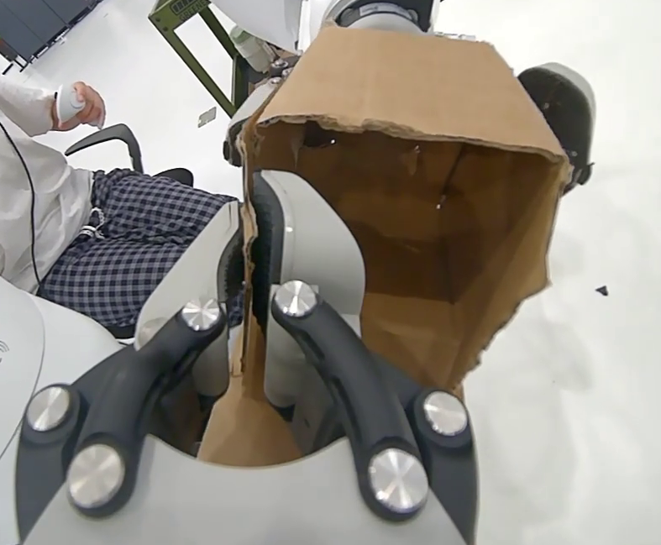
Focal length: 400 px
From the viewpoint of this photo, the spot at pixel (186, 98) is 228.6 centimetres away.
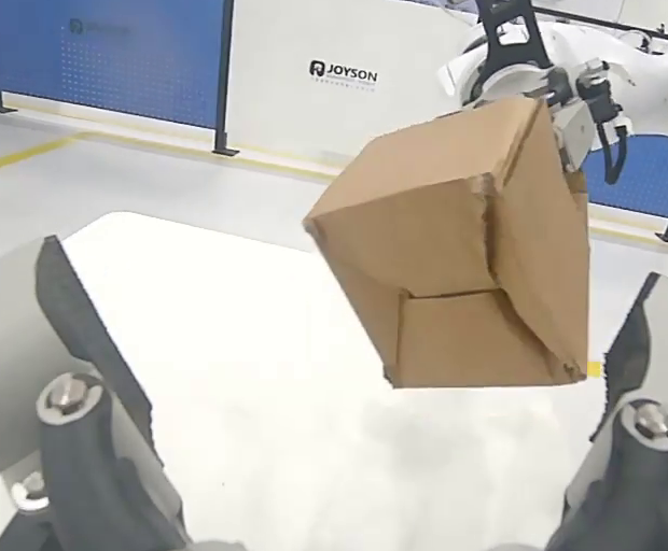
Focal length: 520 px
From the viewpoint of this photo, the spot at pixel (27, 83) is 330.1 centimetres away.
